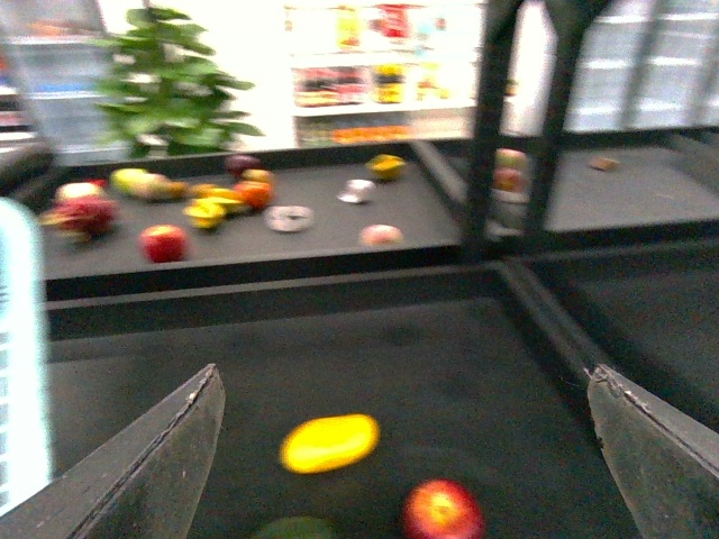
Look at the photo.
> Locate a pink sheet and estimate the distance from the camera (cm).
There isn't a pink sheet in this view.
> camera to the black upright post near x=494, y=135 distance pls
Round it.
Approximately 73 cm.
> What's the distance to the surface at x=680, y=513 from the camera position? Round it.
It's roughly 7 cm from the lens.
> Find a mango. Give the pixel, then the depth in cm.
x=329, y=441, 56 cm
